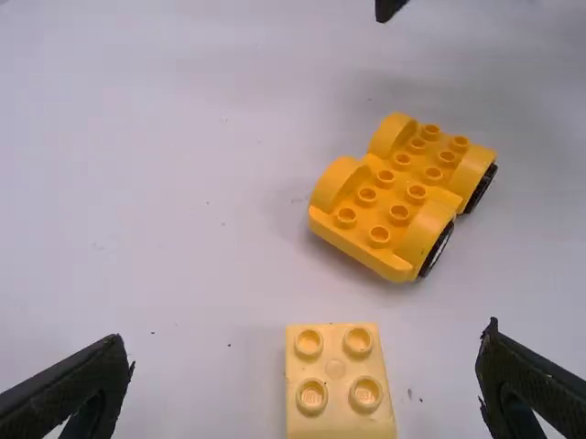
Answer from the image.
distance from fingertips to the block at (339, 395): 26 millimetres.
